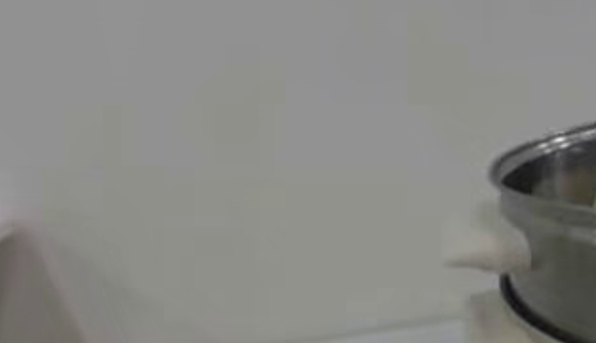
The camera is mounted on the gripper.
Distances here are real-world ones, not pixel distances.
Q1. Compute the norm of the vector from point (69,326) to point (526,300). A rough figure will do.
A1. The distance is about 56 cm.

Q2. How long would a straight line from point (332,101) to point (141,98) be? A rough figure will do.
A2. The distance is about 20 cm.

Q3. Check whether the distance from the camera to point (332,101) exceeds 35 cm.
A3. yes

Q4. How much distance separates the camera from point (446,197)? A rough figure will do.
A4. 67 cm.

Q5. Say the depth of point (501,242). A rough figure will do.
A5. I'd say 34 cm.

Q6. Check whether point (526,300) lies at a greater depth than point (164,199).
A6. no

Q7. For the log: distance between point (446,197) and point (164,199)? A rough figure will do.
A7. About 31 cm.

